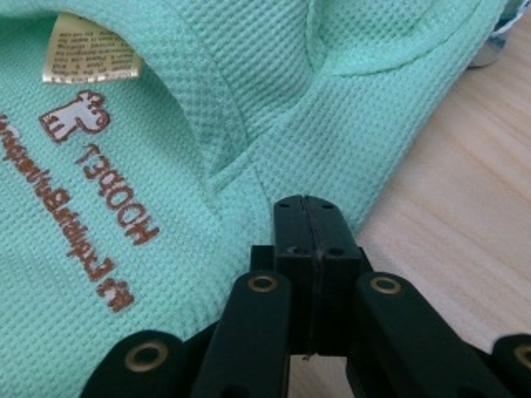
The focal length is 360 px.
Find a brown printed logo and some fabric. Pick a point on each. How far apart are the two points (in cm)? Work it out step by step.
Brown printed logo: pixel (82, 115), depth ≈ 12.0 cm
Fabric: pixel (95, 211), depth ≈ 10.0 cm
Difference across the image ≈ 3.5 cm
Depth difference = 12.0 - 10.0 = 2.0 cm
Total distance = sqrt(difference across the image^2 + depth difference^2) = sqrt(3.5^2 + 2.0^2) = 4.0 cm
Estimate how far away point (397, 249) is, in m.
0.114
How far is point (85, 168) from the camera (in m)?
0.108
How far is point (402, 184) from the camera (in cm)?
11.5
